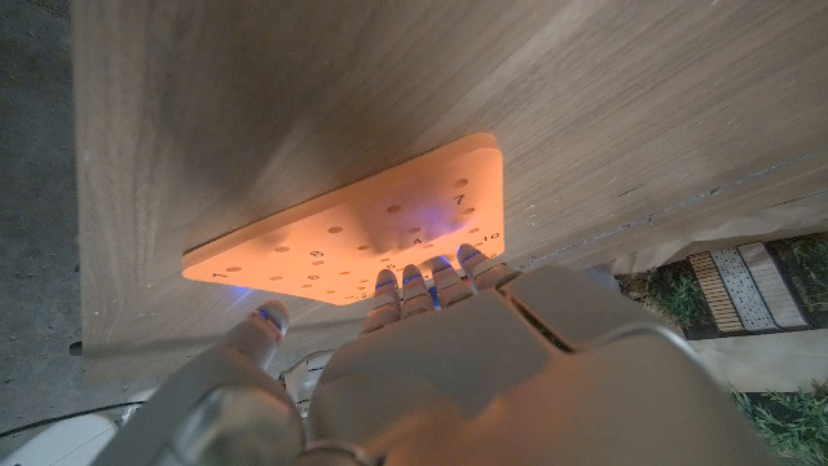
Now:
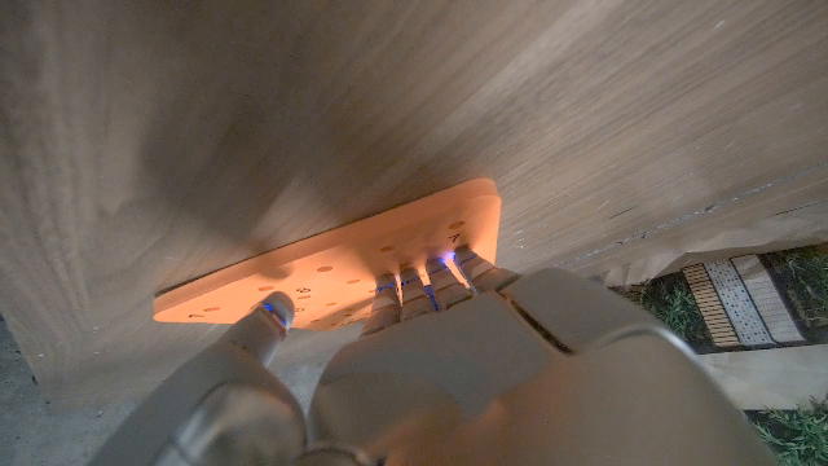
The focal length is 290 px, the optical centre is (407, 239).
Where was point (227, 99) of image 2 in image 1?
out of view
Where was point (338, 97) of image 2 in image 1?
out of view
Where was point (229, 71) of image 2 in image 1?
out of view
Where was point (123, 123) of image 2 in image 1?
out of view
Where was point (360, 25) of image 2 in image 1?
out of view
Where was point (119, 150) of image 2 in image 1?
out of view
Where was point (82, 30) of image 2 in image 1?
out of view
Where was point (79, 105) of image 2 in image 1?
out of view
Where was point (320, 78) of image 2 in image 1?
out of view
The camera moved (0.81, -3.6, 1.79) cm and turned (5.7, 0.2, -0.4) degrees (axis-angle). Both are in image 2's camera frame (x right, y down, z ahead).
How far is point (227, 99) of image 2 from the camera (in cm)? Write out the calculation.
Same point in image 1: out of view, so can't triangulate
Estimated depth ≈ 5.2 cm
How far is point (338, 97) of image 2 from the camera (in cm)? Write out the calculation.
Same point in image 1: out of view, so can't triangulate
Estimated depth ≈ 5.6 cm
